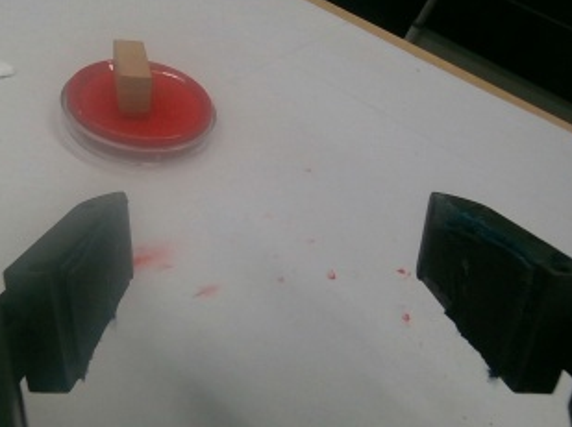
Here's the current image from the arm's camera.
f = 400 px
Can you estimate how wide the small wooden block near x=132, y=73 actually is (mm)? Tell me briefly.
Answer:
Edge to edge, the small wooden block near x=132, y=73 spans 17 mm.
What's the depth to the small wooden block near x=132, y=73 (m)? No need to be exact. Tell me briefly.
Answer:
In camera coordinates, the small wooden block near x=132, y=73 has a depth of 0.18 m.
